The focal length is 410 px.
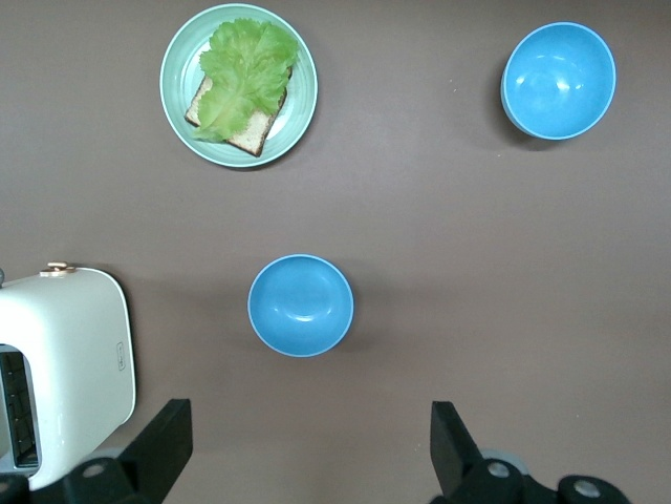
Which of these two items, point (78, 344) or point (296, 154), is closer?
point (78, 344)

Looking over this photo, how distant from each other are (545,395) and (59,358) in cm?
62.2

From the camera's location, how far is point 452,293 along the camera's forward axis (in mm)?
566

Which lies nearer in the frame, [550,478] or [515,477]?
[515,477]

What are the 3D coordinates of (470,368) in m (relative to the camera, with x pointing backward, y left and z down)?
(-0.581, -0.188, 0.160)

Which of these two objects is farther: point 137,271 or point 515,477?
point 137,271

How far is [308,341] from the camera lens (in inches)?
21.47

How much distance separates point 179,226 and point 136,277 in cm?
9.7

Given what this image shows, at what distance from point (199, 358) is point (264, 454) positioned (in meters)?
0.173

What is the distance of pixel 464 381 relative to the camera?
584mm

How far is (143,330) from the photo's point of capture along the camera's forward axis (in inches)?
22.67

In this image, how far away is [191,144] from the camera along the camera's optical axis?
1.711ft

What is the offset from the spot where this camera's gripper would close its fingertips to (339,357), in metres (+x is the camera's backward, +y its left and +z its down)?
(-0.415, -0.011, 0.081)

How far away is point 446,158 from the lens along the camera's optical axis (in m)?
0.542

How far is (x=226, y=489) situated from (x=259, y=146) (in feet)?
1.660

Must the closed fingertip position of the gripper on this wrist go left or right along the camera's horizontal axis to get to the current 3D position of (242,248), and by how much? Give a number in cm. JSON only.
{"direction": "left", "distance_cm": 12.2}

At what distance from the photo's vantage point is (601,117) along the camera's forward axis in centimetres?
48.3

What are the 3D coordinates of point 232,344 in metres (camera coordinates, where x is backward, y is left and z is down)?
(-0.578, 0.152, 0.126)

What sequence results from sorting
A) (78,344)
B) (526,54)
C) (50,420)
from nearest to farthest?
(50,420), (78,344), (526,54)

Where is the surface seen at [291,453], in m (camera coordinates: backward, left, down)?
(-0.600, 0.070, 0.291)

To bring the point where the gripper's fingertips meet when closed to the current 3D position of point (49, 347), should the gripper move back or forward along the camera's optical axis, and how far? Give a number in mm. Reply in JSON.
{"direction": "forward", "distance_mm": 246}

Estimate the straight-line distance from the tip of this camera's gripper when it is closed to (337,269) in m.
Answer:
0.369

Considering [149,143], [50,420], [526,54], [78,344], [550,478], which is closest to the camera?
[50,420]

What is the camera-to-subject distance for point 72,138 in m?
0.540

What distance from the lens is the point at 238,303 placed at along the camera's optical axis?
1.870 feet

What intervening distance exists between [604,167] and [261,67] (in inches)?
18.45

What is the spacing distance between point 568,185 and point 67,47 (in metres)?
0.687
